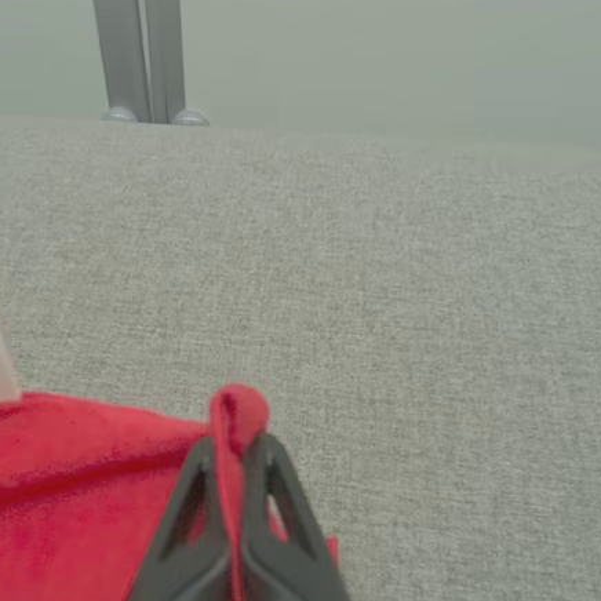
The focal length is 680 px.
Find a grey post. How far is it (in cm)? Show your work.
Pixel: (139, 10)
Opposite edges: (95, 22), (181, 10)
Size in pixels = √((181 - 95)² + (22 - 10)²) = 87 px
Real size ≈ 7.8 cm
Distance from the camera = focal length × real size / size in pixels = 680 × 7.8 / 87 = 61.0 cm
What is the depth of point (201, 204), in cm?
28.4
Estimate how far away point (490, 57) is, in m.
0.556
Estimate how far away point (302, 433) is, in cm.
19.7
